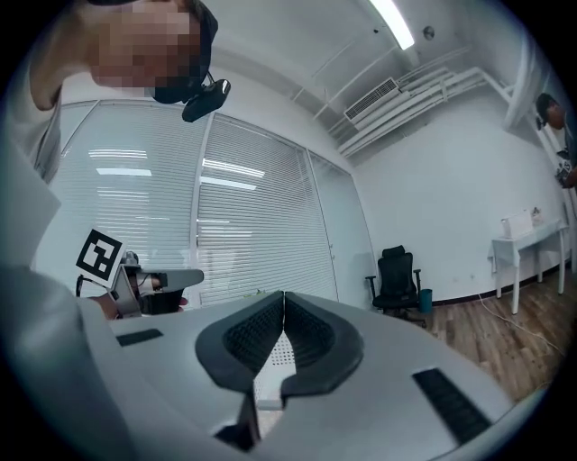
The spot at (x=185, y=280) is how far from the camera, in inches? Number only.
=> 6.9
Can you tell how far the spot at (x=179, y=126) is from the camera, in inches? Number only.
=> 27.9
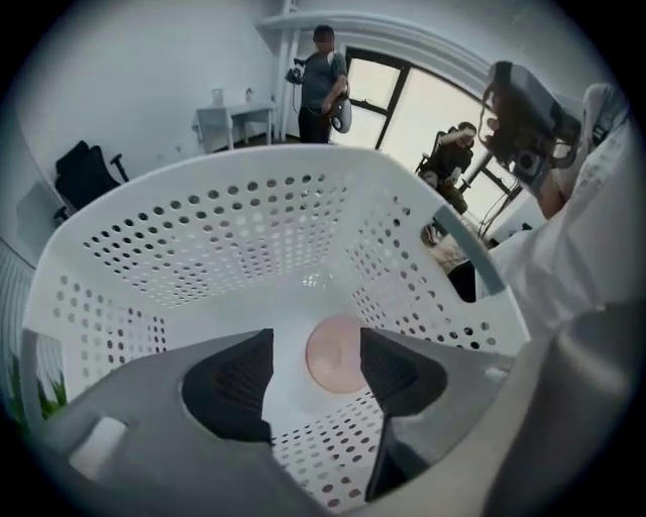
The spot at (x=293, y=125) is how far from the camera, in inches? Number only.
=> 105.0
